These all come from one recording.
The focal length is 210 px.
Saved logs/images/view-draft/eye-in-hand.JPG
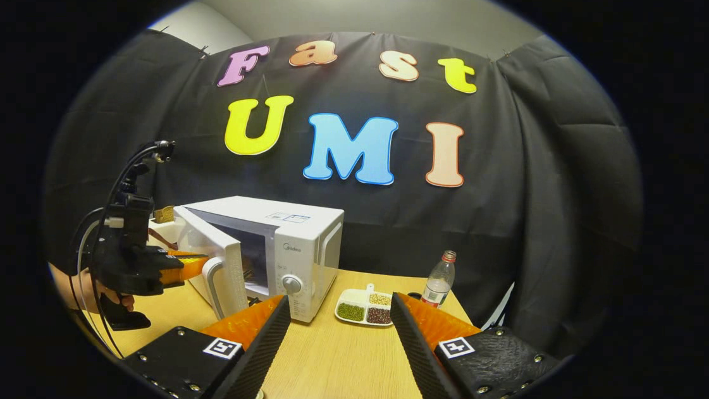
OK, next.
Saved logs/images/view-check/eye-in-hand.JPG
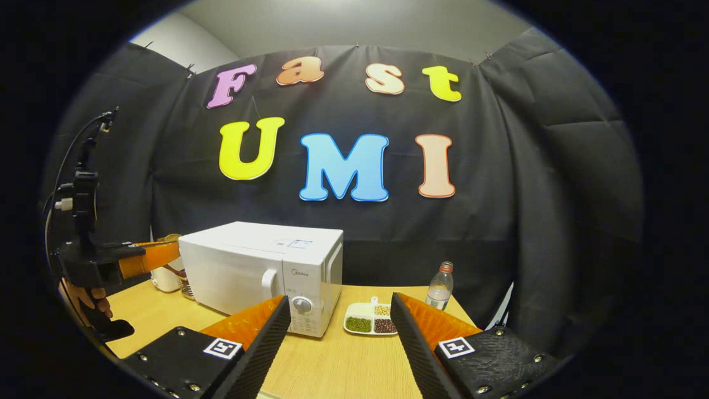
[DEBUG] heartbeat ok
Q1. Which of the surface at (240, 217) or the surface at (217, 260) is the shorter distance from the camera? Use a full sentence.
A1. From the camera's viewpoint, the closer of the surface at (240, 217) and the surface at (217, 260) is the surface at (217, 260).

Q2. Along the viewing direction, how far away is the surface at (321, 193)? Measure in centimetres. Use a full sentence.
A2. Looking through the camera, the surface at (321, 193) is about 76.3 cm away.

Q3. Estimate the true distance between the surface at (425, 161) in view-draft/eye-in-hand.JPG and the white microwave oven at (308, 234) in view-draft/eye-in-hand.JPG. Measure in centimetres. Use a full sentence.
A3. The Euclidean distance from the surface at (425, 161) in view-draft/eye-in-hand.JPG to the white microwave oven at (308, 234) in view-draft/eye-in-hand.JPG measures 56.0 cm.

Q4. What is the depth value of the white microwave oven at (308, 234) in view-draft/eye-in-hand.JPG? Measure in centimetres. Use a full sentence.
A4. The distance between the lens and the white microwave oven at (308, 234) in view-draft/eye-in-hand.JPG is 33.4 cm.

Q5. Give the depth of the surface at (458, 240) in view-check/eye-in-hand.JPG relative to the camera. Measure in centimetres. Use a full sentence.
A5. Along the camera's viewing axis, the surface at (458, 240) in view-check/eye-in-hand.JPG is 71.9 cm out.

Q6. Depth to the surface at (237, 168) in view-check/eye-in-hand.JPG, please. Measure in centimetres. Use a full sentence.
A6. The camera depth at the surface at (237, 168) in view-check/eye-in-hand.JPG is 76.6 cm.

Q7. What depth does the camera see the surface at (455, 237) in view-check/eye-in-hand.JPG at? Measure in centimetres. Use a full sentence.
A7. From where the picture was taken, the surface at (455, 237) in view-check/eye-in-hand.JPG is about 72.2 cm away.

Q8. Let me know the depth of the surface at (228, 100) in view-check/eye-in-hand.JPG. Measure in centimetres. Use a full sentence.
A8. The estimated depth of the surface at (228, 100) in view-check/eye-in-hand.JPG from the camera is 77.2 cm.

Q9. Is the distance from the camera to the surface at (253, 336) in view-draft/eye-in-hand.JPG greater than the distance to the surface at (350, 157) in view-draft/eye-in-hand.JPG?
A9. No

